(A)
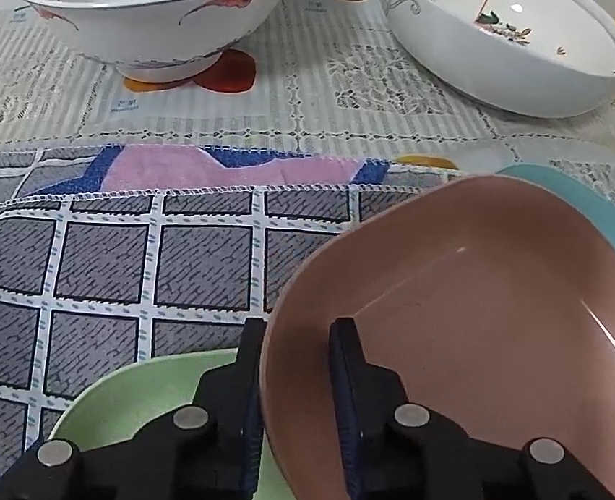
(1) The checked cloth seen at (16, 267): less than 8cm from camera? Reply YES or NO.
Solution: NO
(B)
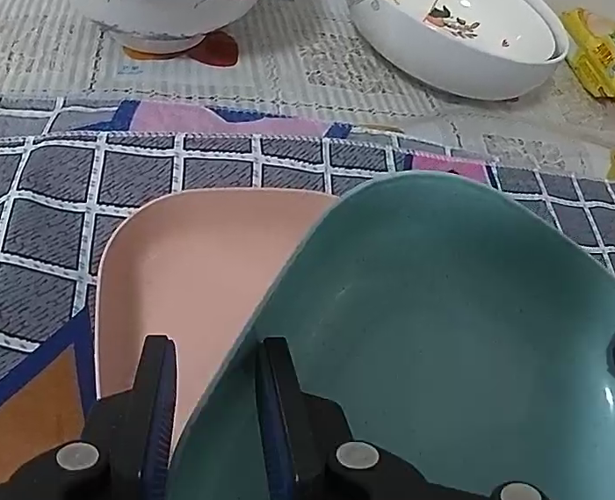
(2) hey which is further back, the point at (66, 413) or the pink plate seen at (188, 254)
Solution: The pink plate seen at (188, 254)
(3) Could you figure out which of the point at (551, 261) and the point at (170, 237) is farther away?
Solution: The point at (170, 237)
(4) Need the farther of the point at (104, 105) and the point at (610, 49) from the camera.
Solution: The point at (610, 49)
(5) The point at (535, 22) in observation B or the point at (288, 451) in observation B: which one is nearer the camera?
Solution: The point at (288, 451) in observation B
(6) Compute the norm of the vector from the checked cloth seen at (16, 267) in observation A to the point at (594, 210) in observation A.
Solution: 27.5cm
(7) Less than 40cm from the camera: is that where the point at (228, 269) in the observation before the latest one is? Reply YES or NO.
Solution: YES
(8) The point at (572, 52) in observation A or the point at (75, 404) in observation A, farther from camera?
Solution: The point at (572, 52) in observation A
